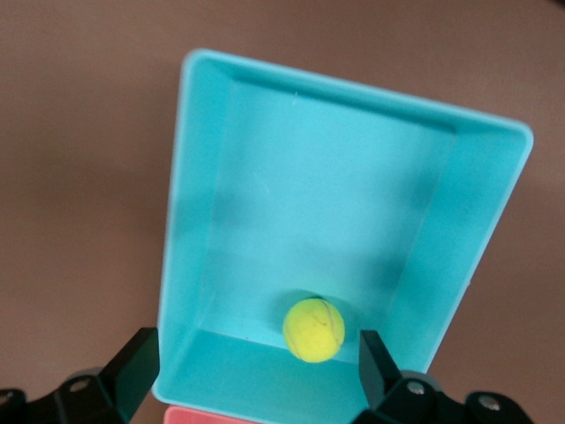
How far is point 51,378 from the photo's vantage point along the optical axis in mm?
453

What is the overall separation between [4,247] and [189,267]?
9.02 inches

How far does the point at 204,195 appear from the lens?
0.324 m

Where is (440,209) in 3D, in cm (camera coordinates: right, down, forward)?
(14.2, -0.3, 31.0)

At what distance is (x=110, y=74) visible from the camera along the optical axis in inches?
12.21

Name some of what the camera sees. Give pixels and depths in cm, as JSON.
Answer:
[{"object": "bin", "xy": [204, 177], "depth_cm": 31.3}, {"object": "ball", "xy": [313, 329], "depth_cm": 33.2}]

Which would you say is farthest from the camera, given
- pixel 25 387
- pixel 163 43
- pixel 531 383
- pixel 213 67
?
pixel 25 387

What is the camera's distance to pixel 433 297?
29.5cm

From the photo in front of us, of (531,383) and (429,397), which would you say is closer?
(429,397)

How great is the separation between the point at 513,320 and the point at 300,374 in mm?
243

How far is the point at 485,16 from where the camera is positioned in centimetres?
27.3

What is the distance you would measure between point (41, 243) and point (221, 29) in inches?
11.92

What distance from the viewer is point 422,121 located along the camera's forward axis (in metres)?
0.305

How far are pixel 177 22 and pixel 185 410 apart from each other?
1.230 feet

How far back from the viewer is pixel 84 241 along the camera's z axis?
1.229 ft

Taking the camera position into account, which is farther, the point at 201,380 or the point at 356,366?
the point at 356,366

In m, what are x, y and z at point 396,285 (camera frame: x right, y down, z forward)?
(0.121, 0.078, 0.368)

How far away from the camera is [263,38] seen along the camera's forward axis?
0.290m
